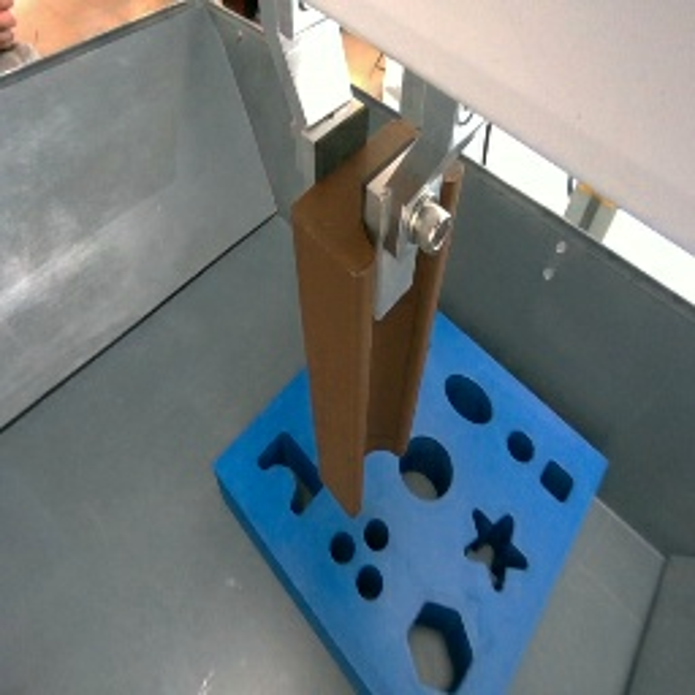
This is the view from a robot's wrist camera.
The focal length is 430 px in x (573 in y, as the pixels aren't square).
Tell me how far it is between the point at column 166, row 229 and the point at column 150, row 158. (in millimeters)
roughly 60 mm
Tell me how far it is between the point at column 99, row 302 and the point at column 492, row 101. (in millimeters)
roughly 453 mm
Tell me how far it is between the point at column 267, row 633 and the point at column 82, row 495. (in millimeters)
roughly 188 mm
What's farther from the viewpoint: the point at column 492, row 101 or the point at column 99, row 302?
the point at column 99, row 302
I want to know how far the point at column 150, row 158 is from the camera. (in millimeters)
roughly 464 mm
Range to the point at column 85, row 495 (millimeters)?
roughly 367 mm
